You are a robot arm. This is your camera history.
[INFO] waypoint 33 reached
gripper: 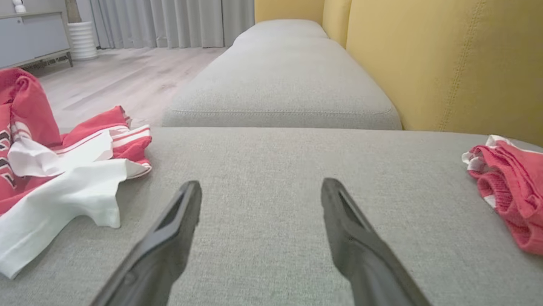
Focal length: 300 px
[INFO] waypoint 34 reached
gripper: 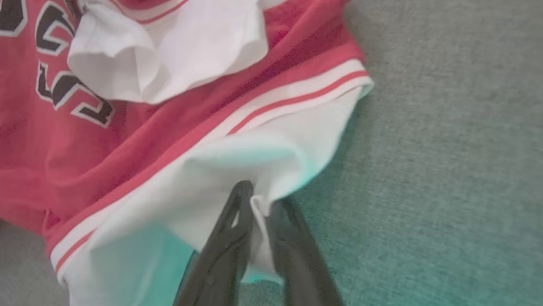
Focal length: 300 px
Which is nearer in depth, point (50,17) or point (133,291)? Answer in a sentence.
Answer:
Between point (50,17) and point (133,291), the lens is nearest to point (133,291).
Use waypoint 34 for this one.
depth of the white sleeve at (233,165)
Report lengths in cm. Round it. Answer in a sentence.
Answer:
From where the picture was taken, the white sleeve at (233,165) is about 9 cm away.
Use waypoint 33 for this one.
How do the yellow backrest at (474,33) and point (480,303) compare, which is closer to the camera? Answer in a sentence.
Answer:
The nearer to the camera, of the yellow backrest at (474,33) and point (480,303), is point (480,303).
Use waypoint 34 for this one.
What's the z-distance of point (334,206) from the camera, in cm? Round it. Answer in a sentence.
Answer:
Along the camera's viewing axis, point (334,206) is 11 cm out.
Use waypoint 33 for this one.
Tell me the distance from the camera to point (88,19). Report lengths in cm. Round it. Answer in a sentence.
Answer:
Point (88,19) appears at a camera distance of 352 cm.
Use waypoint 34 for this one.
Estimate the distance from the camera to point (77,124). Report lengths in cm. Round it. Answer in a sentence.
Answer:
Relative to the camera, point (77,124) sits at a depth of 14 cm.
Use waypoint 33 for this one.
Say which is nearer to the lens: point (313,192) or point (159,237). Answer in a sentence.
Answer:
Of point (313,192) and point (159,237), the shallower in depth is point (159,237).
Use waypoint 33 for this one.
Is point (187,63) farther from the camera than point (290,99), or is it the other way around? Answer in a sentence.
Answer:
Comparing how far point (187,63) and point (290,99) are from the camera, the farther is point (187,63).
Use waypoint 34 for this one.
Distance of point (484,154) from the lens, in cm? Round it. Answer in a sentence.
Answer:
The image puts point (484,154) at a depth of 10 cm.
